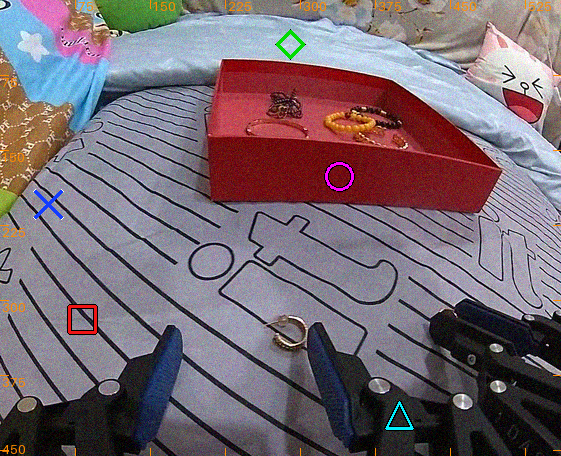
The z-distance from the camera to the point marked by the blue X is 6.8 inches.
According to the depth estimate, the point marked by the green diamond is 21.2 inches from the camera.
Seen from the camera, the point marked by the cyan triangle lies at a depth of 2.4 inches.
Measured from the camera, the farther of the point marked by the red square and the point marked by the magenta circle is the point marked by the magenta circle.
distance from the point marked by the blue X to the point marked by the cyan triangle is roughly 9.6 inches
